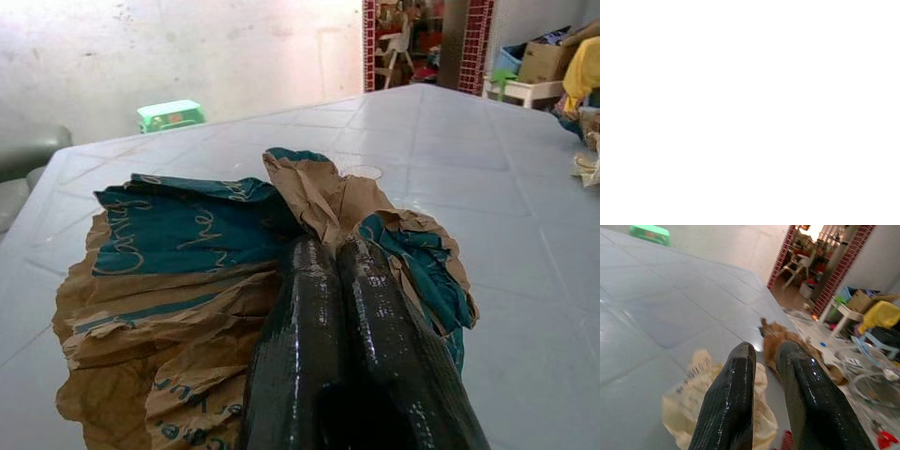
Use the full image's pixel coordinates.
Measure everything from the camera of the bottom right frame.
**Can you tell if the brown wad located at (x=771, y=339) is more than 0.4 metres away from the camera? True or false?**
False

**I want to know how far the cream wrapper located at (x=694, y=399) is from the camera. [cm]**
14 centimetres

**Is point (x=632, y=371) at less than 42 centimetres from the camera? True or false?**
True

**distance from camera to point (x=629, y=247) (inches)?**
19 inches

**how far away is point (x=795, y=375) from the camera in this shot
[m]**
0.07 metres

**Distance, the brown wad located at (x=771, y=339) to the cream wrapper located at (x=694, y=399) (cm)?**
14 centimetres

